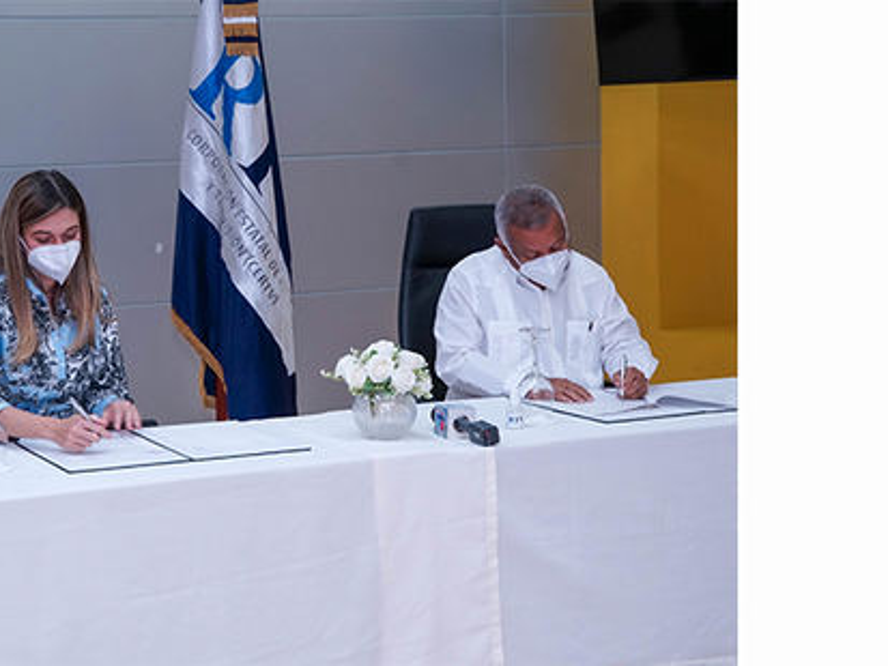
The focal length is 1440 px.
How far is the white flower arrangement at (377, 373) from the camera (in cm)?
287.3
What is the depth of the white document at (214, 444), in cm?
288.8
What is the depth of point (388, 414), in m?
2.865
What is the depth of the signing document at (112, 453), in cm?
276.0
